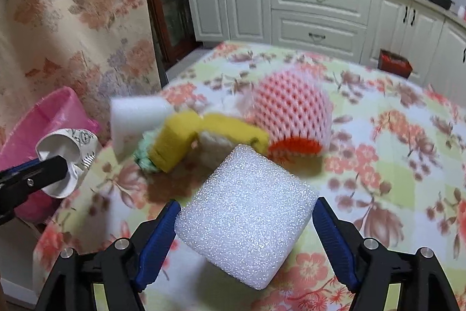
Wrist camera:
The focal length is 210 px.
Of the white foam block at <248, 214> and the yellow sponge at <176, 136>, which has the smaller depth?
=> the white foam block
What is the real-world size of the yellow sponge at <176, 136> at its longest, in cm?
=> 6.2 cm
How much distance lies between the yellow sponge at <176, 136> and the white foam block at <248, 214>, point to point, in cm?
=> 9.8 cm
